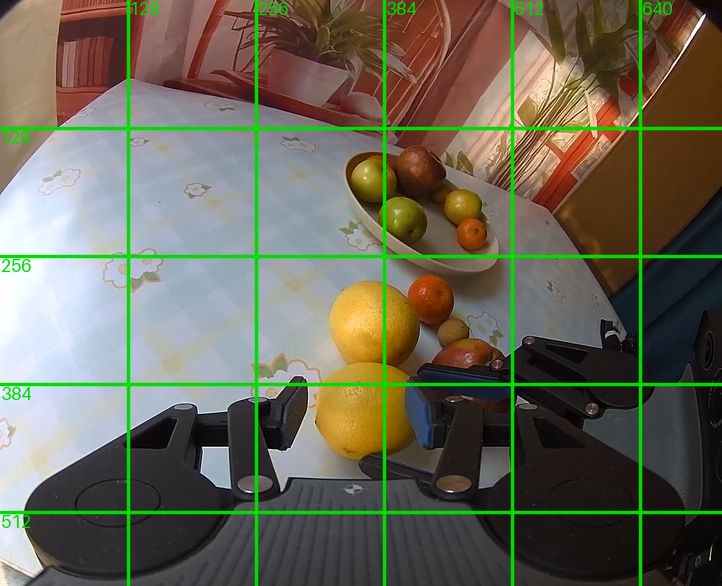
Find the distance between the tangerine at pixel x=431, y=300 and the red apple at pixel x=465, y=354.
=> about 6.4cm
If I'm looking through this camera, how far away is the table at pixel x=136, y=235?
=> about 21.6cm
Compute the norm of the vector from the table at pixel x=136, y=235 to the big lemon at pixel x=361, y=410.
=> about 20.8cm
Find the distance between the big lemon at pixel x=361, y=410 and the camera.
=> about 15.9cm
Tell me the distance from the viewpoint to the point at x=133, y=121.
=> about 29.3cm
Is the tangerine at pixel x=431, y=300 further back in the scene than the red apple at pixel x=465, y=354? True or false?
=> true
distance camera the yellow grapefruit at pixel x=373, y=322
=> about 19.5cm
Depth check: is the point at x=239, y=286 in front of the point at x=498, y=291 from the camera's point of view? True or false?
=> true
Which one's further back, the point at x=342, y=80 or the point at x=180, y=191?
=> the point at x=342, y=80
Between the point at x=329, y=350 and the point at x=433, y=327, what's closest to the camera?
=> the point at x=329, y=350
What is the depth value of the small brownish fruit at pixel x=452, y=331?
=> about 25.9cm
